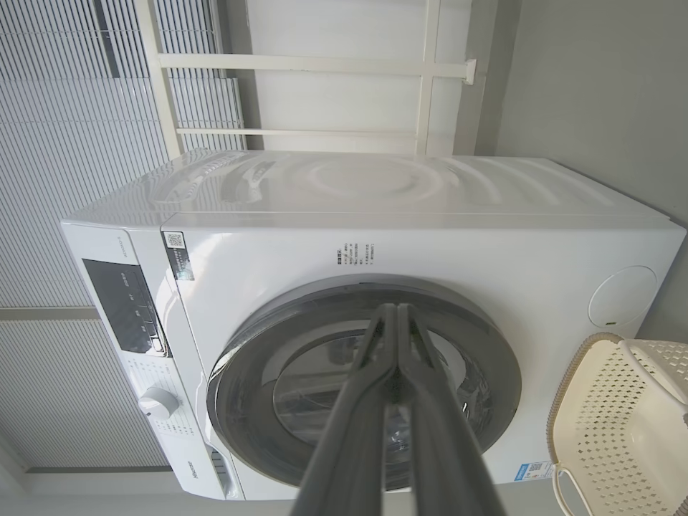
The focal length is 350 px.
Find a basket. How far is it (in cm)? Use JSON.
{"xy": [666, 434], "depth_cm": 51.1}
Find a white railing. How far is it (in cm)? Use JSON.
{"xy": [427, 69], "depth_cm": 101.8}
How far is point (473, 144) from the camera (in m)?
1.061
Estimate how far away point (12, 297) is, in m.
1.307
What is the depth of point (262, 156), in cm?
67.6
